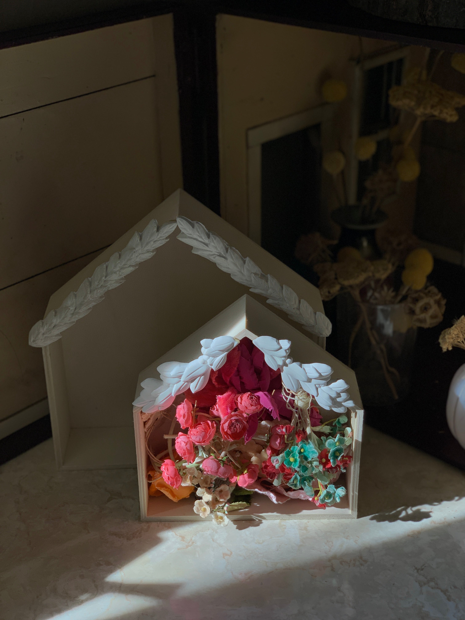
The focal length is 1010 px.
* **3D distance between the glass vase at <376, 348> and the white leaf garland molding at <146, 252>:** 33 centimeters.
* **estimated 3D distance, the dried flower arrangement at <247, 427> to the house-shaped wooden box at <148, 318>:** 17 centimeters.
* **closer one (the glass vase at <376, 348>, the white leaf garland molding at <146, 252>):** The white leaf garland molding.
